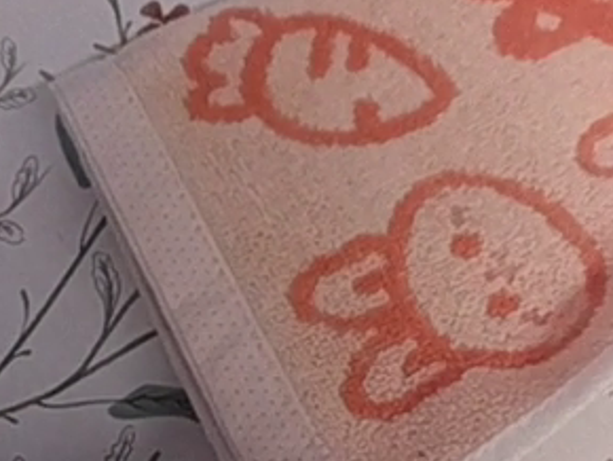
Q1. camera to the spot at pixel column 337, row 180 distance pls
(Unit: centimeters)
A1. 15.6 cm

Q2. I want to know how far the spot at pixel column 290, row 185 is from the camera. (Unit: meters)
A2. 0.154 m

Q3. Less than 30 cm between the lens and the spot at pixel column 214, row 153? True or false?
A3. true

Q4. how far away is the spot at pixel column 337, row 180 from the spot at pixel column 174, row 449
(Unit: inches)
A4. 2.7 in

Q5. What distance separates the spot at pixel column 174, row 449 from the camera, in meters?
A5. 0.151 m

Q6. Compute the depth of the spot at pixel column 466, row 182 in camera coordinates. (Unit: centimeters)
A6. 15.9 cm

